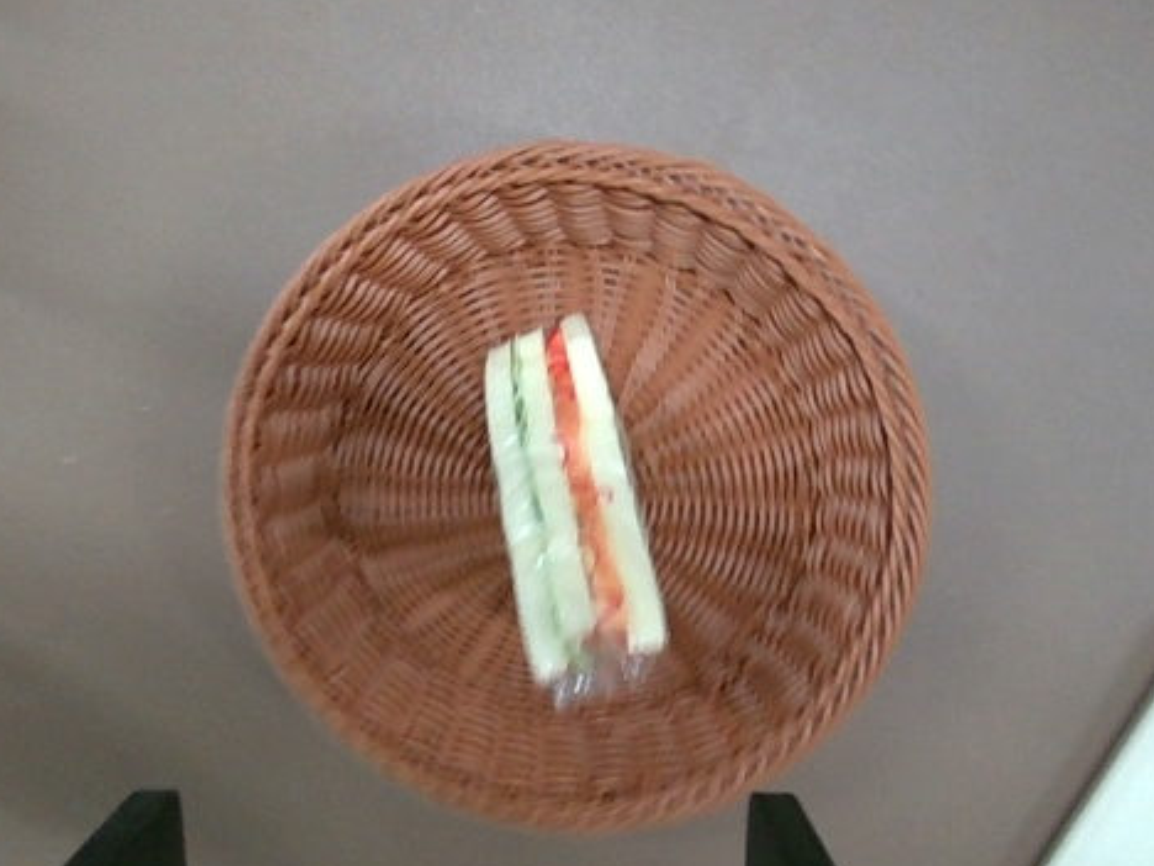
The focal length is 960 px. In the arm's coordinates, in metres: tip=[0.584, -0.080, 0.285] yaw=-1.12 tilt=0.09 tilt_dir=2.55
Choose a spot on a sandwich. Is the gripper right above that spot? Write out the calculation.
Sandwich: at (573, 511)
Where the gripper would land: (550, 525)
Error right in the image ≈ 0.009 m
Error up in the image ≈ 0.005 m
Image right, in the arm's axes = (cos(yaw), sin(yaw)) = (cos(-1.12), sin(-1.12)) = (0.436, -0.900)
Image up, in the arm's axes = (-sin(yaw), cos(yaw)) = (0.900, 0.436)
Move = error right × image right + error up × image up = 0.009 × (0.436, -0.900) + 0.005 × (0.900, 0.436) = (0.008, -0.006) m
Target = tip + move = (0.584, -0.080) + (0.008, -0.006) = (0.592, -0.086) m
Length of the move = √(0.008² + (-0.006)²) = 0.010 m
Lined up (within 0.02 m)? 0.010 < 0.02, so yes
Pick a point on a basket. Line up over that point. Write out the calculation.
Basket: at (341, 635)
Where the gripper would land: (550, 525)
Error right in the image ≈ -0.100 m
Error up in the image ≈ -0.067 m
Image right, in the arm's axes = (cos(yaw), sin(yaw)) = (cos(-1.12), sin(-1.12)) = (0.436, -0.900)
Image up, in the arm's axes = (-sin(yaw), cos(yaw)) = (0.900, 0.436)
Move = error right × image right + error up × image up = -0.100 × (0.436, -0.900) + (-0.067) × (0.900, 0.436) = (-0.104, 0.061) m
Target = tip + move = (0.584, -0.080) + (-0.104, 0.061) = (0.480, -0.019) m
Length of the move = √((-0.104)² + 0.061²) = 0.121 m
Already lined up (within 0.02 m)? 0.121 ≥ 0.02, so no
